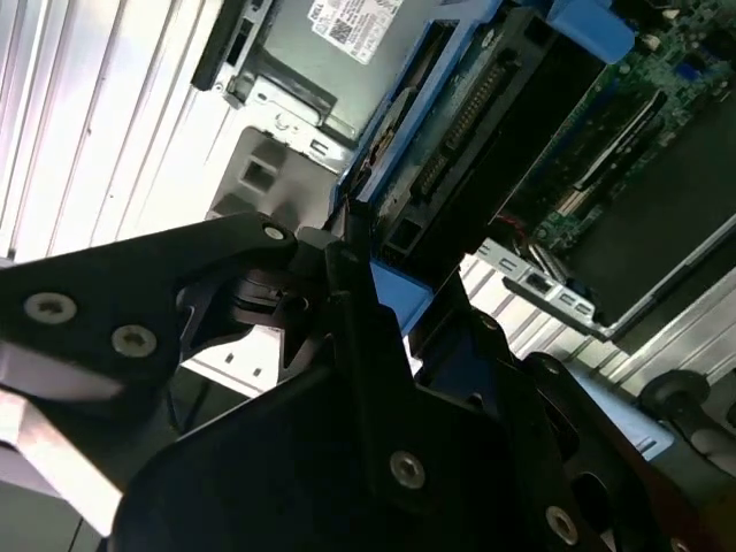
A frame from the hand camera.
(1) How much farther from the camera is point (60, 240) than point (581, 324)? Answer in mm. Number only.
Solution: 160
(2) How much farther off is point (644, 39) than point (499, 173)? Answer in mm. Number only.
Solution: 249
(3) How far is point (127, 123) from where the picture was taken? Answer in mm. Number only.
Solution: 452
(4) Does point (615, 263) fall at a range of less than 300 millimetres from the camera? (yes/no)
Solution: No.
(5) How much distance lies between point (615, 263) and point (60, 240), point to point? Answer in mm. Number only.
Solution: 581
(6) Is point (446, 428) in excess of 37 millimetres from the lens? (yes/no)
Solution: Yes.
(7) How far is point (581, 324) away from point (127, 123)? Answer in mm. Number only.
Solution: 461
